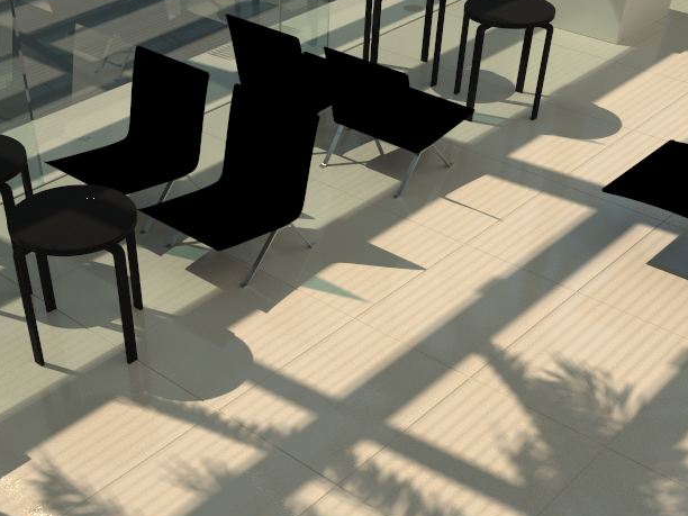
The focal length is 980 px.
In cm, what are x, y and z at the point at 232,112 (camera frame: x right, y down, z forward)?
(-72, -90, 648)

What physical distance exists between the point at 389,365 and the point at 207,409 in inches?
41.9

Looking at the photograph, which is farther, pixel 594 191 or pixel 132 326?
pixel 594 191

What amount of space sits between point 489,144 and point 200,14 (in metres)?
2.39

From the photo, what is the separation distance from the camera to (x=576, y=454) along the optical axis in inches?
194

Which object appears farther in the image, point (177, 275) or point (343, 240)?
point (343, 240)

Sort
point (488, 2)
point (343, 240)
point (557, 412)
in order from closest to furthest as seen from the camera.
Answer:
point (557, 412) < point (343, 240) < point (488, 2)

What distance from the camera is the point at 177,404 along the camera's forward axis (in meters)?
5.12

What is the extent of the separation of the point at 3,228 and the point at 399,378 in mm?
2969

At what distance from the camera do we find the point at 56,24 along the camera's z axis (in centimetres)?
675

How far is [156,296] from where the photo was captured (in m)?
5.97

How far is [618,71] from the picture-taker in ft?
29.9

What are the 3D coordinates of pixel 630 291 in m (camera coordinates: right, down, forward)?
(1.74, 0.22, 6.20)

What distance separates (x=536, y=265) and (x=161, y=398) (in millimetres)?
2612

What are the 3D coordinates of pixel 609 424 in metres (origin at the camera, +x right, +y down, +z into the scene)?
(1.38, 0.86, 5.14)

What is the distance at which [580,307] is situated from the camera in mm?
6037

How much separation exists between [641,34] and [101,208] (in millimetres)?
6330

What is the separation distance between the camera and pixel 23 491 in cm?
452

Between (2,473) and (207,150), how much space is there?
359cm

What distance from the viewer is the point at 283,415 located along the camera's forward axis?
16.7ft

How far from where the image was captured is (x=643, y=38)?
9764mm

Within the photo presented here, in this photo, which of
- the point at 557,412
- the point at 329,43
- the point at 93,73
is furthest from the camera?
the point at 329,43

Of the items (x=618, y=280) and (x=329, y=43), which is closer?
(x=618, y=280)
